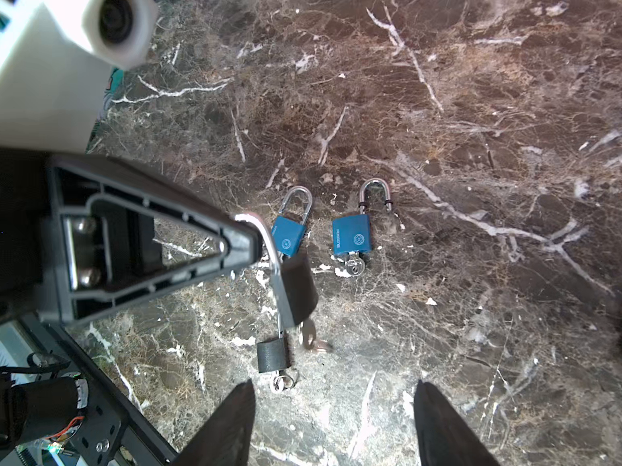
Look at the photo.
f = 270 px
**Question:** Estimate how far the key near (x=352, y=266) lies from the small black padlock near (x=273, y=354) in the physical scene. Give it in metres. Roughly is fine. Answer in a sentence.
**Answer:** The distance of the small black padlock near (x=273, y=354) from the key near (x=352, y=266) is about 0.11 meters.

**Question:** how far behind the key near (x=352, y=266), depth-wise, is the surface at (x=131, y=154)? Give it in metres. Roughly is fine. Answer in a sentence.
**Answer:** With the key near (x=352, y=266) set to zero depth, the surface at (x=131, y=154) sits at 0.22 meters.

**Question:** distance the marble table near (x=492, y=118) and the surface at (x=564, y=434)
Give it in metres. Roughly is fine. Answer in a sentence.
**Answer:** The distance from the marble table near (x=492, y=118) to the surface at (x=564, y=434) is 0.24 meters.

